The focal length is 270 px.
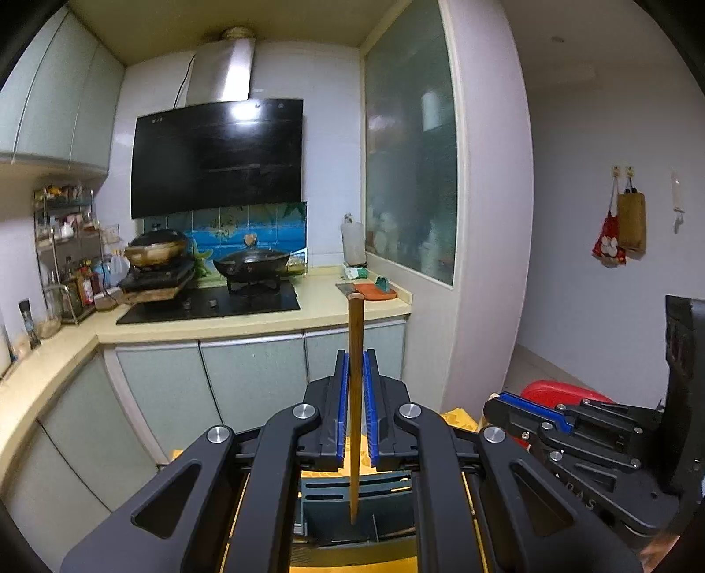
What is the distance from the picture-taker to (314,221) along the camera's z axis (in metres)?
1.35

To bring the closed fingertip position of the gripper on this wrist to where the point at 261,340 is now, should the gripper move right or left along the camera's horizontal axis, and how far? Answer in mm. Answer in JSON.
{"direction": "left", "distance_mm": 296}

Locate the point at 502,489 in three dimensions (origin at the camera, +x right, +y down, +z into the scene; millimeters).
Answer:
(35, 45, 43)

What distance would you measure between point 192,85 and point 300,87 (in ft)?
1.88

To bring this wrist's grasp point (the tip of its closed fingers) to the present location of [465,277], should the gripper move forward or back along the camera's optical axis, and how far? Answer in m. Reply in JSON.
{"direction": "forward", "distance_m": 0.564}

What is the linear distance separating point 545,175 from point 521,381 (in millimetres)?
1561

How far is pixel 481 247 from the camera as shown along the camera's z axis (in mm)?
684

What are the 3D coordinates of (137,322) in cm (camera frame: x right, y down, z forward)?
(-78.2, 10.8, 76.0)

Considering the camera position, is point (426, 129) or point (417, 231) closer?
point (426, 129)

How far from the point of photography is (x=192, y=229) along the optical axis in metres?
1.16

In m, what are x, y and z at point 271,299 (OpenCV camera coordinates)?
(-0.309, 0.028, 1.015)

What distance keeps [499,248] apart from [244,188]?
3.409 ft

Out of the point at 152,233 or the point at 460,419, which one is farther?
the point at 152,233

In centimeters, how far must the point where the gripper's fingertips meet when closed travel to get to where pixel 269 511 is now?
9.2

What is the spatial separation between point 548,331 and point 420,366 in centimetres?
149.1

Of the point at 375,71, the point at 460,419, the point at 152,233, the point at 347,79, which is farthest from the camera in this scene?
the point at 347,79

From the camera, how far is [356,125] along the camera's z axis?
126.0 centimetres

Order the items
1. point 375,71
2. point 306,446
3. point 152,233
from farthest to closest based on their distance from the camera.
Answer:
1. point 375,71
2. point 152,233
3. point 306,446

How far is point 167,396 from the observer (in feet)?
2.60

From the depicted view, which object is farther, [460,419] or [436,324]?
[436,324]

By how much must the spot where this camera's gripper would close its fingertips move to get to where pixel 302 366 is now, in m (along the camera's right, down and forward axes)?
(-0.174, 0.225, 0.793)

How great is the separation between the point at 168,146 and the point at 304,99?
2.360 feet

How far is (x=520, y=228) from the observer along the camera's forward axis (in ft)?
2.35

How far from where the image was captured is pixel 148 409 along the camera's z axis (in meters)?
0.78

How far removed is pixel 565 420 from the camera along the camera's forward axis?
112mm

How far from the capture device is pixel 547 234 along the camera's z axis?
163.4 cm

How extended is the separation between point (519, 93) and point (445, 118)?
1.071ft
